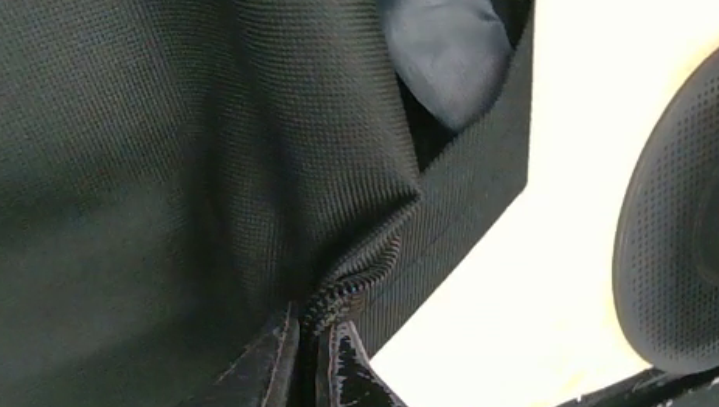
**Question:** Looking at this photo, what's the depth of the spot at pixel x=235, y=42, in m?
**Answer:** 0.164

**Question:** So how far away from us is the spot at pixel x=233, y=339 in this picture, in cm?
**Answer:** 22.1

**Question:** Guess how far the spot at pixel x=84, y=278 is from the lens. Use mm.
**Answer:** 200

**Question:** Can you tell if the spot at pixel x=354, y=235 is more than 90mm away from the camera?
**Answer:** Yes.

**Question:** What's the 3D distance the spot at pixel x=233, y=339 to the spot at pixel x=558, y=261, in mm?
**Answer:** 164

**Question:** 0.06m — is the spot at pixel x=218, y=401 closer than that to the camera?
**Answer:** No.

